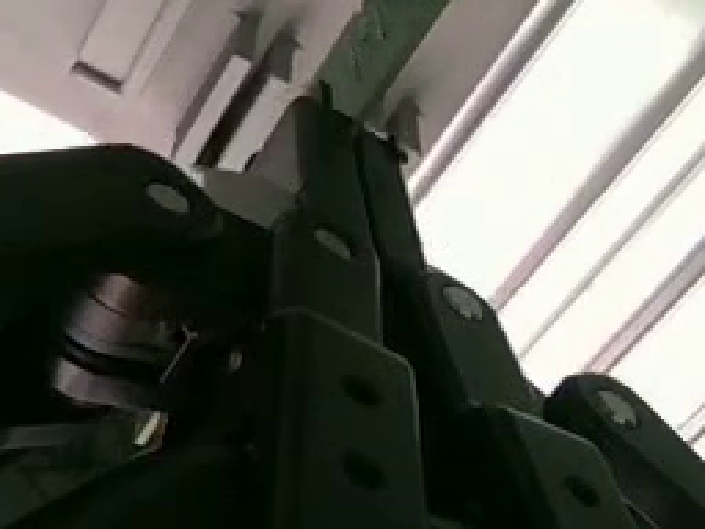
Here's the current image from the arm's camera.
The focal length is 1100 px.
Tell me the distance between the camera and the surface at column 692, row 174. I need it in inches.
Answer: 11.7 in
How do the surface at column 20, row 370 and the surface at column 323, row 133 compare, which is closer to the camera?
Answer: The surface at column 20, row 370
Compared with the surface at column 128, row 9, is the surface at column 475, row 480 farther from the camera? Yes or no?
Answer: No
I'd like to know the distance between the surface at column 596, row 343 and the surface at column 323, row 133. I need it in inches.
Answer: 7.5 in
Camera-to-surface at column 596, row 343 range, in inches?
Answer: 12.9 in
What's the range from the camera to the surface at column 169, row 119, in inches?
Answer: 10.9 in
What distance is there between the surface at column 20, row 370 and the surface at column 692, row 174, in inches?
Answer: 9.0 in
